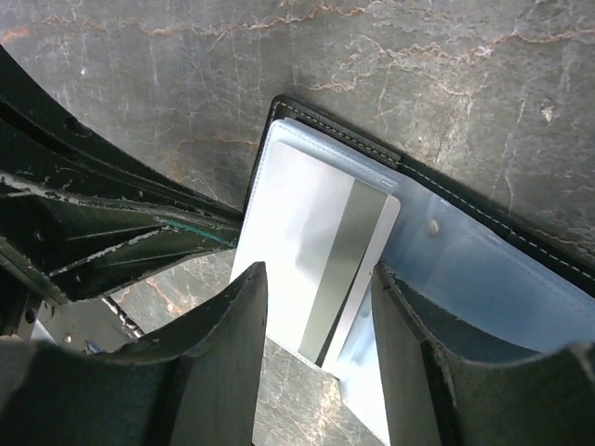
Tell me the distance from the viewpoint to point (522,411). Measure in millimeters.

40 millimeters or so.

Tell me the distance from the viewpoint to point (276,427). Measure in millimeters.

222 millimeters or so.

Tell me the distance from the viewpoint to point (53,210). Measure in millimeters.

154 millimeters or so.

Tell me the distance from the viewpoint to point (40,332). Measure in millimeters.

442 millimeters or so.

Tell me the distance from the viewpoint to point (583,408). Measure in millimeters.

31 millimeters or so.

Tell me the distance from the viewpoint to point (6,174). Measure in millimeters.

125 millimeters or so.

